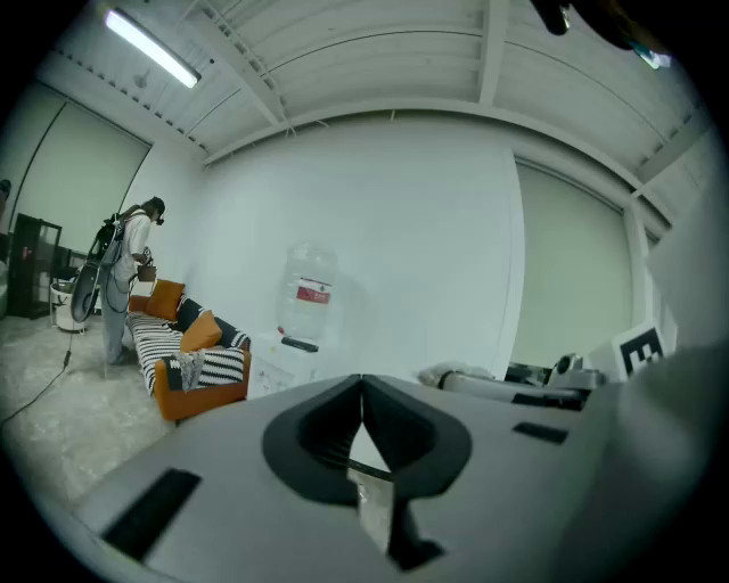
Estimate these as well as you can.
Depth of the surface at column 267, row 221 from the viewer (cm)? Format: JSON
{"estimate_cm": 125.2}

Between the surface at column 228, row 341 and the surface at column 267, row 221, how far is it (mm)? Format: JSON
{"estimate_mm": 999}

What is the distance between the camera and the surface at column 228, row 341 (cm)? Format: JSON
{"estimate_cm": 108.0}

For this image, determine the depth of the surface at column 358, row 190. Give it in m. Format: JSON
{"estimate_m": 1.068}

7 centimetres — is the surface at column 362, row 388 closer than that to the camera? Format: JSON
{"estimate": false}

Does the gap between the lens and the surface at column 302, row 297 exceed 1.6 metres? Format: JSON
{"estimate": false}

